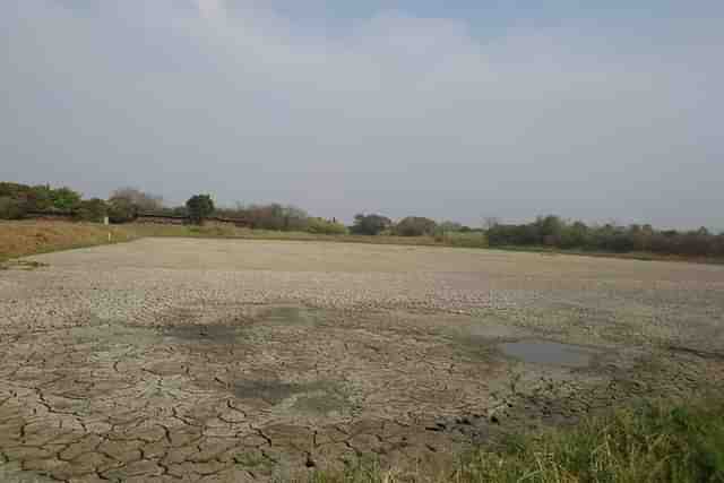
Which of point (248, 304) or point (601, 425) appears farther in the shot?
point (248, 304)

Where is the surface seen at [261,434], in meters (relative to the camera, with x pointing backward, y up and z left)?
(-2.85, -1.34, 0.69)

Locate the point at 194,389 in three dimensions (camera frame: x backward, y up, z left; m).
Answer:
(-3.59, -1.29, 1.46)

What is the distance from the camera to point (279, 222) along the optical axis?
60.0m

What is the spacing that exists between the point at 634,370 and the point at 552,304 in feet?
15.6

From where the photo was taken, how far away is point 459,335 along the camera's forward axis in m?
6.07

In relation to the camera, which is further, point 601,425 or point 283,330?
point 283,330

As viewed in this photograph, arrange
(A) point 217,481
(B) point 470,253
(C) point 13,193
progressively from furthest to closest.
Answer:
(C) point 13,193, (B) point 470,253, (A) point 217,481

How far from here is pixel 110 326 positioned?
18.3 ft

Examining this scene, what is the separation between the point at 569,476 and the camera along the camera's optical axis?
6.88ft

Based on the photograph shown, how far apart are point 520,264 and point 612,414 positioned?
2079 cm

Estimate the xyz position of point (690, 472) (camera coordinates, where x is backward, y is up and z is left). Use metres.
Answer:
(-2.13, -1.19, -1.70)

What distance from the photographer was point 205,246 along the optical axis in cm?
2870

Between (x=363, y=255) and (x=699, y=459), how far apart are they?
24803 mm

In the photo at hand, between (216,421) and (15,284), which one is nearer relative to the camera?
(216,421)

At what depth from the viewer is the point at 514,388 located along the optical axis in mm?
3998

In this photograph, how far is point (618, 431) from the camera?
275 cm

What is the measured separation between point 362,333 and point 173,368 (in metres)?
2.59

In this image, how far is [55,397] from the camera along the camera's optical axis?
10.8 ft

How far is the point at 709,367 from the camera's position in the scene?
16.0 feet

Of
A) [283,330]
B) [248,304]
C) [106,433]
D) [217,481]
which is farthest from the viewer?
[248,304]

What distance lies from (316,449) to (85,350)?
328 cm

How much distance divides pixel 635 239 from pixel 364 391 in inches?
1728
